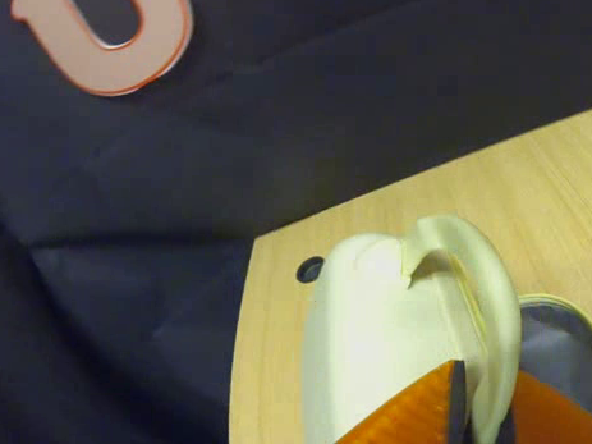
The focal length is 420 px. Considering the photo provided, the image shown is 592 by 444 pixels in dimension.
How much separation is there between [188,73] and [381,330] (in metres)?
0.486

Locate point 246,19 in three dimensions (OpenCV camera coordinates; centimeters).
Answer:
(-8.8, -27.7, 46.5)

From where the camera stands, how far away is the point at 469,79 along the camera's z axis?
0.500 meters

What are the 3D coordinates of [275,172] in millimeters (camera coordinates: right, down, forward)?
(-35, -87, 650)

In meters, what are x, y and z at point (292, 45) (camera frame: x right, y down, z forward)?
(-0.023, -0.251, 0.491)

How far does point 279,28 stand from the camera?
1.558ft

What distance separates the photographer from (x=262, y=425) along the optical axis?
0.482 meters

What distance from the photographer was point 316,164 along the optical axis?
0.637 m

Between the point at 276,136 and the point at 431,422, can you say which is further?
the point at 276,136

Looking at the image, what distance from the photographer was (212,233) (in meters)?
0.746

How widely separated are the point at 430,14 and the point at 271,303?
0.522 meters

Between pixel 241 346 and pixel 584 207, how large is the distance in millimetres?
547

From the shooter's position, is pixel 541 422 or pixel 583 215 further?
pixel 583 215

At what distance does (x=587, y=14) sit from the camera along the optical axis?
0.385 meters

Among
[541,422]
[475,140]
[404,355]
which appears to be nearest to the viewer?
[541,422]

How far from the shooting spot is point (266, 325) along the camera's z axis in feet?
2.015

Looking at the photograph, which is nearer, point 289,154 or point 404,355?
point 404,355

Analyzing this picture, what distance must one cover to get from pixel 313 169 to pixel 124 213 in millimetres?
374

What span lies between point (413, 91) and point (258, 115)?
0.224 meters

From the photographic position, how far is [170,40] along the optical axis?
1.561ft

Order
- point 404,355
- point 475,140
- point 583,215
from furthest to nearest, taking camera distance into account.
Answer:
1. point 475,140
2. point 583,215
3. point 404,355

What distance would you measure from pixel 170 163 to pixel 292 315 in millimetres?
325

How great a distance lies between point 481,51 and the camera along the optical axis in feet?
1.521
